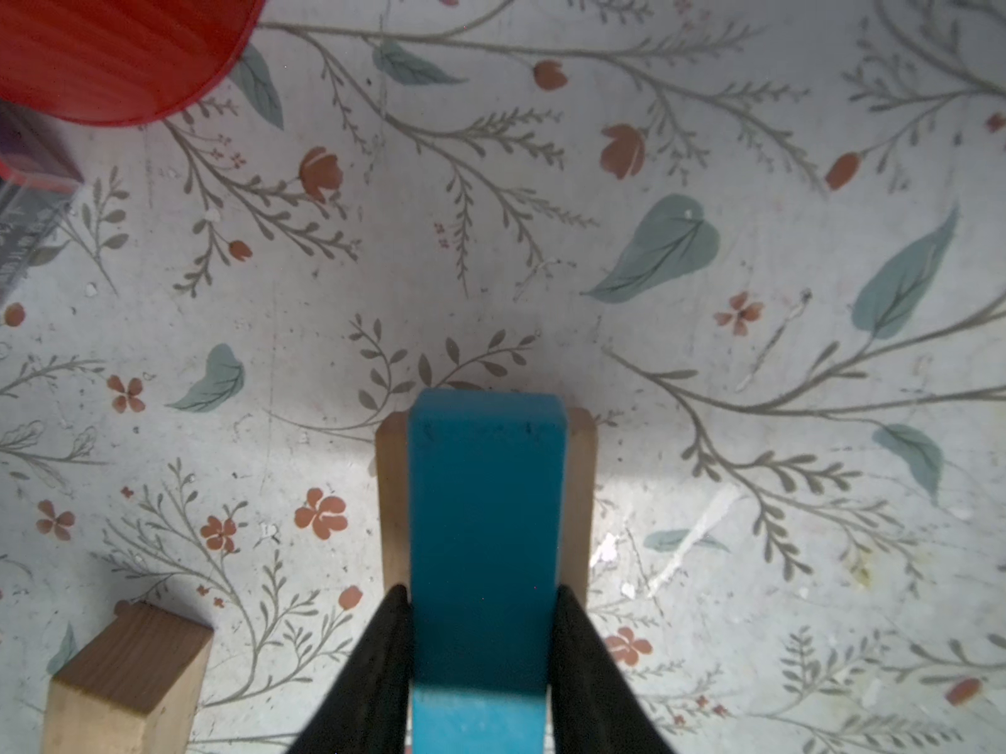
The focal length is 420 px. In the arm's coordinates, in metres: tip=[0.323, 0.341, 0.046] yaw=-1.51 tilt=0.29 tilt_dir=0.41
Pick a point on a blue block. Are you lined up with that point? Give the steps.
Blue block: at (486, 522)
Spot straight below the gripper: (478, 609)
Error right in the image ≈ 0.003 m
Error up in the image ≈ 0.025 m
Image right, in the arm's axes = (cos(yaw), sin(yaw)) = (cos(-1.51), sin(-1.51)) = (0.061, -0.998)
Image up, in the arm's axes = (-sin(yaw), cos(yaw)) = (0.998, 0.061)
Move = error right · image right + error up · image up = 0.003 · (0.061, -0.998) + 0.025 · (0.998, 0.061) = (0.025, -0.001) m
Goal = tip + move = (0.323, 0.341) + (0.025, -0.001) = (0.348, 0.340) m
Length of the move = √(0.025² + (-0.001)²) = 0.025 m
Lined up (within 0.02 m)? 0.025 ≥ 0.02, so no
